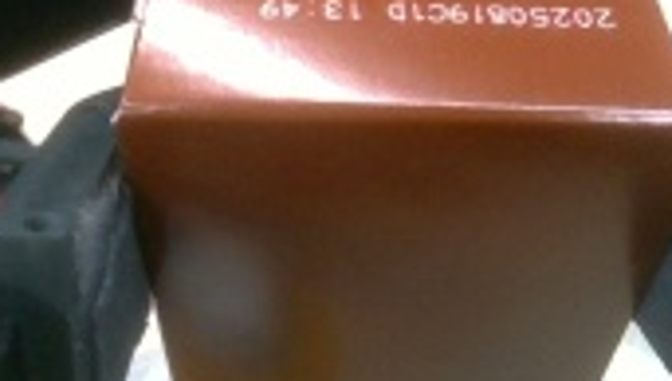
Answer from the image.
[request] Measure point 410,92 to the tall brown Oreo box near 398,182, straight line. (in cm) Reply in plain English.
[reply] Between point 410,92 and the tall brown Oreo box near 398,182, the distance is 1 cm.
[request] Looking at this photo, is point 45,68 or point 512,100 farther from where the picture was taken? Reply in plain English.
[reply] Between point 45,68 and point 512,100, the more distant from the lens is point 45,68.
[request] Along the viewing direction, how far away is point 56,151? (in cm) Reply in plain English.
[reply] Point 56,151 sits 8 cm from the camera.
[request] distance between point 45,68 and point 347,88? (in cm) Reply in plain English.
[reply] Going straight from point 45,68 to point 347,88 covers 52 cm.
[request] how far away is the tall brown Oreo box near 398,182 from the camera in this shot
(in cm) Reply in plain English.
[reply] The camera sees the tall brown Oreo box near 398,182 at a depth of 8 cm.
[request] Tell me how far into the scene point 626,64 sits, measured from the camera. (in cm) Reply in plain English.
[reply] The camera's distance to point 626,64 comes out to 8 cm.
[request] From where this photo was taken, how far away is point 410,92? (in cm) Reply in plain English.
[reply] The z-distance from the camera to point 410,92 is 8 cm.
